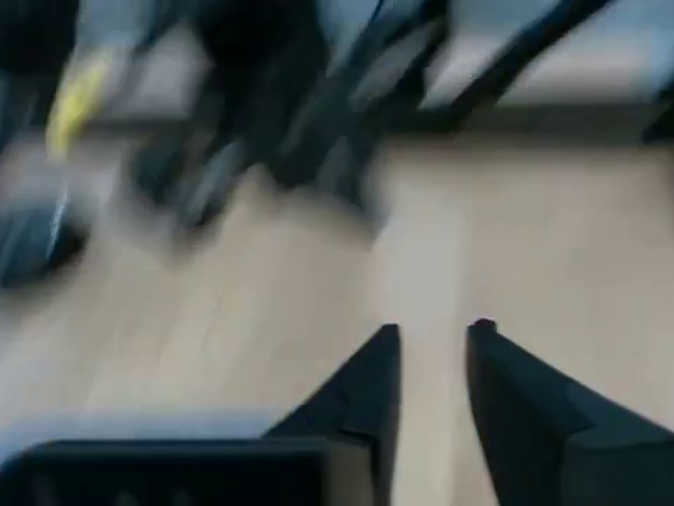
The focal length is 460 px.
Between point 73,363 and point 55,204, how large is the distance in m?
0.154

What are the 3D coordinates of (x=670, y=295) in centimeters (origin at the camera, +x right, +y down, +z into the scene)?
(23.5, 3.0, 29.5)

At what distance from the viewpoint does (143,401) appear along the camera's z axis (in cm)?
33.9

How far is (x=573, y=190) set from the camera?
0.361 metres

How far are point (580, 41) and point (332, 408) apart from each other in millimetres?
503

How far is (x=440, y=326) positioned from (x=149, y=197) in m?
0.205

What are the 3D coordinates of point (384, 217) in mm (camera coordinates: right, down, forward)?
(41, -30, 385)

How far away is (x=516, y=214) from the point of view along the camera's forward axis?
359 mm

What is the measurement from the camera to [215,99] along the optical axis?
0.212m

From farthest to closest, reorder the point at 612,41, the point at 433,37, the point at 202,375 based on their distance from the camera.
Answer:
the point at 612,41 → the point at 202,375 → the point at 433,37

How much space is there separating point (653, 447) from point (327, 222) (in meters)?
0.360

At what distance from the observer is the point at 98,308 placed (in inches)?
15.55

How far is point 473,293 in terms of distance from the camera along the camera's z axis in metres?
0.329

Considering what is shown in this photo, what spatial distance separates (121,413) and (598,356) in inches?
13.13

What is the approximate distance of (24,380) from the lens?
372 millimetres

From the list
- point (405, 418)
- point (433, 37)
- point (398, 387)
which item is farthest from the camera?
point (405, 418)

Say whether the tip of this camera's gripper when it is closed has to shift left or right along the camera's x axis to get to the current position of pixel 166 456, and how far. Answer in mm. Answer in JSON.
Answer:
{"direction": "left", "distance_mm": 35}

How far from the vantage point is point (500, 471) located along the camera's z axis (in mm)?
80

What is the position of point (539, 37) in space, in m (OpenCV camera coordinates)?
(0.181, -0.192, 0.388)

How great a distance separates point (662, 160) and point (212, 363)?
1.314 ft

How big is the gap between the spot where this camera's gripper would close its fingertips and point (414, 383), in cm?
20.8

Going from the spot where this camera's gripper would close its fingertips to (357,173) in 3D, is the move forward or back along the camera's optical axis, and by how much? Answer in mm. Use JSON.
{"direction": "forward", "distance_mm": 81}

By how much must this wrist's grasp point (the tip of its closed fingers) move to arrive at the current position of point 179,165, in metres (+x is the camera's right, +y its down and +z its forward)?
(-0.092, -0.060, 0.106)

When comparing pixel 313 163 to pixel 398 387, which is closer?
pixel 398 387

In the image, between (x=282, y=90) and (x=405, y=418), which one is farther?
(x=405, y=418)

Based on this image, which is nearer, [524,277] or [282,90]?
[282,90]

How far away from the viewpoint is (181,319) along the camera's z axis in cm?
37.1
